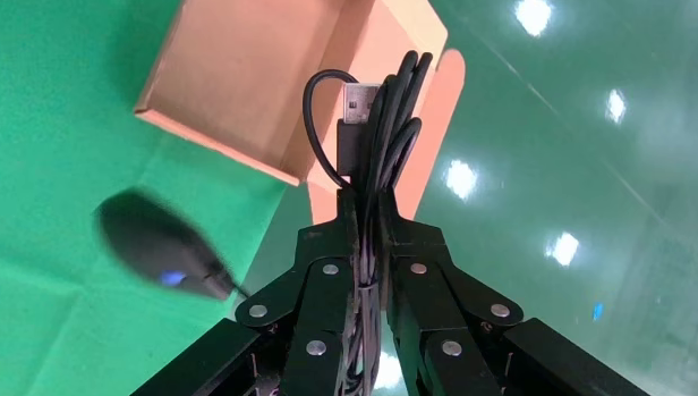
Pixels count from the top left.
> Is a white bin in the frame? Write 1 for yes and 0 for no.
0
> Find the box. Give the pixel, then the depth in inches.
(250, 39), 19.4 inches
